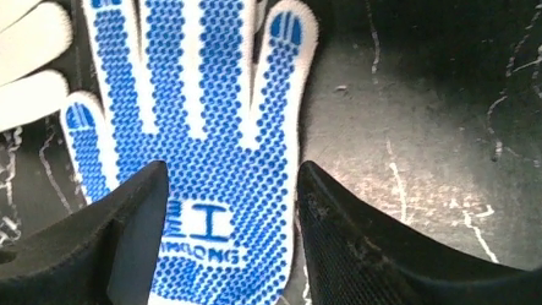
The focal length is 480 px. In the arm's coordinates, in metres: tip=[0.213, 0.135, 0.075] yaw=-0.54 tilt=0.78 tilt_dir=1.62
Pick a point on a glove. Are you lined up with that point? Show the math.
Glove: at (186, 103)
Going straight down, the gripper lands at: (305, 124)
Offset right in the picture ≈ -0.055 m
Offset up in the picture ≈ 0.004 m
Picture right, in the arm's axes = (cos(yaw), sin(yaw)) = (cos(-0.54), sin(-0.54)) = (0.858, -0.514)
Picture up, in the arm's axes = (-sin(yaw), cos(yaw)) = (0.514, 0.858)
Move = offset right · picture right + offset up · picture up = -0.055 · (0.858, -0.514) + 0.004 · (0.514, 0.858) = (-0.045, 0.032) m
Target = tip + move = (0.213, 0.135) + (-0.045, 0.032) = (0.168, 0.167) m
Length of the move = √((-0.045)² + 0.032²) = 0.055 m
Lined up (within 0.02 m)? 0.055 ≥ 0.02, so no
